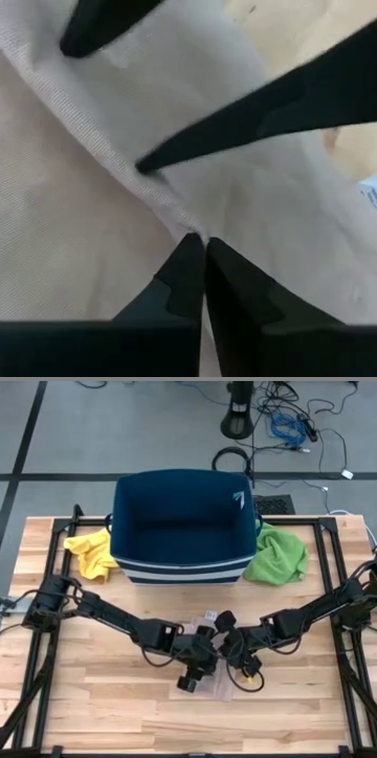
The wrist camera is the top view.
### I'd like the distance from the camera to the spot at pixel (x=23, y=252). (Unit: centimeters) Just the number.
10.3

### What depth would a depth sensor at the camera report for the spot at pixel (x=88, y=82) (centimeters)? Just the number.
12.0

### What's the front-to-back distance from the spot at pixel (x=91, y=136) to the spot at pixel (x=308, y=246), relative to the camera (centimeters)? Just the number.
5.1

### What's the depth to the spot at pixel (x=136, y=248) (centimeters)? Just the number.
11.9

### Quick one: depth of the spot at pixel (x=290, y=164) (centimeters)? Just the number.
15.8

